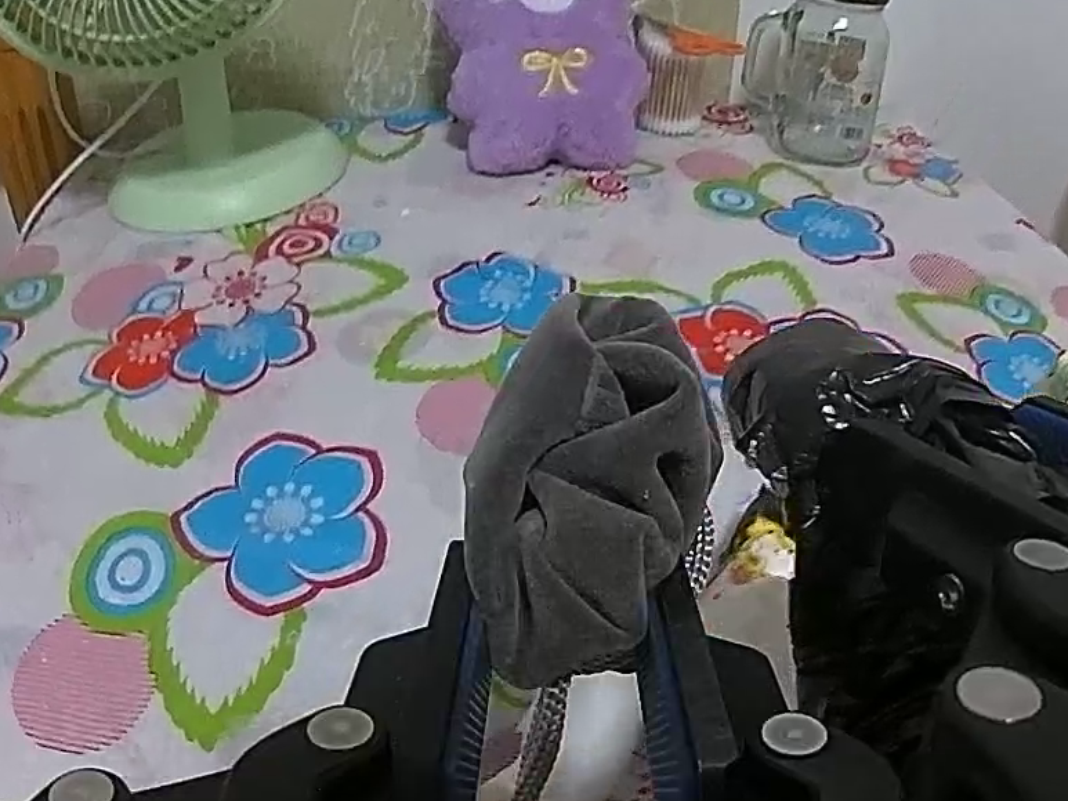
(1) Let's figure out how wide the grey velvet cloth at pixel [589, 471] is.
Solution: roughly 3.1 cm
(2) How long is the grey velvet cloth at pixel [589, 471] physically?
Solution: roughly 5.5 cm
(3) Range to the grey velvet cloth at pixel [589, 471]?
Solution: roughly 10.9 cm
